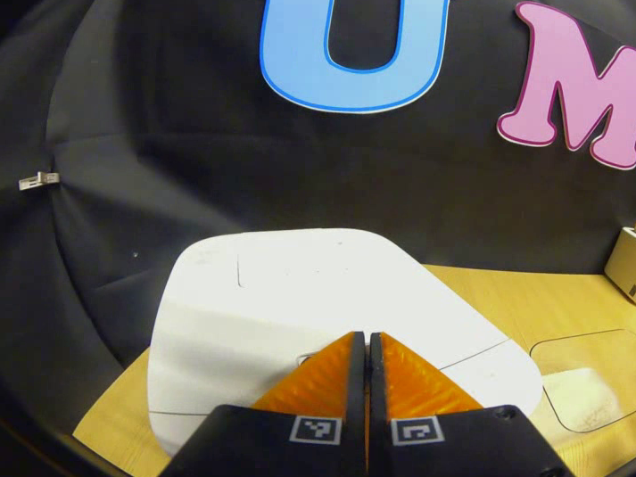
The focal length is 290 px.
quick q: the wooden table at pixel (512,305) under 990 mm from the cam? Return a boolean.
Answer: true
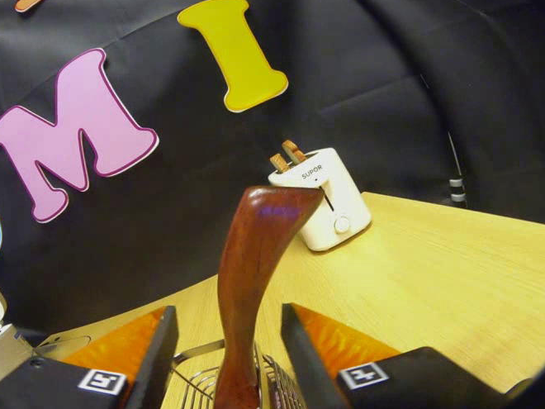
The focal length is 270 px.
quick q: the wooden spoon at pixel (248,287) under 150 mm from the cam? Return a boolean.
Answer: true
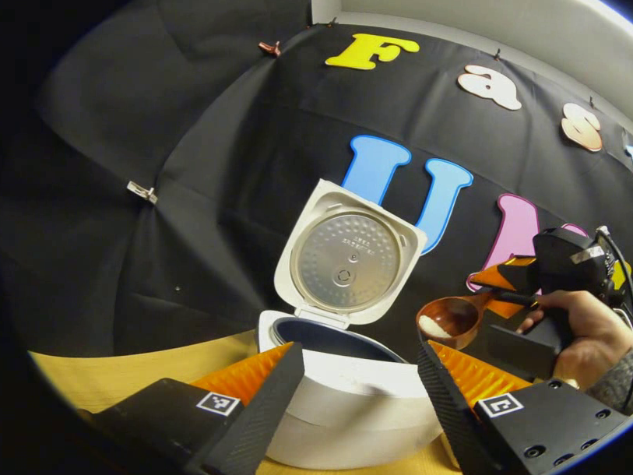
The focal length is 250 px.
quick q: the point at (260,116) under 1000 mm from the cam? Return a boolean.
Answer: true
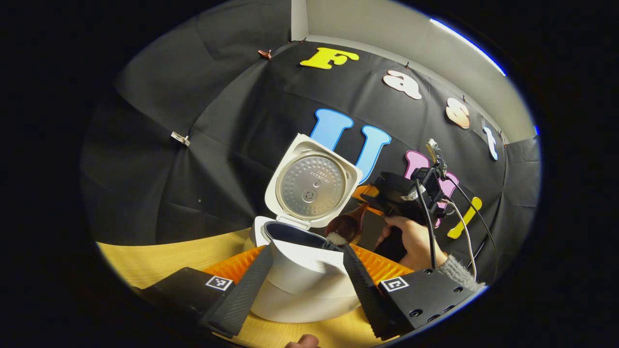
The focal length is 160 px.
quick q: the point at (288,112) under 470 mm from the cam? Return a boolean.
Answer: false
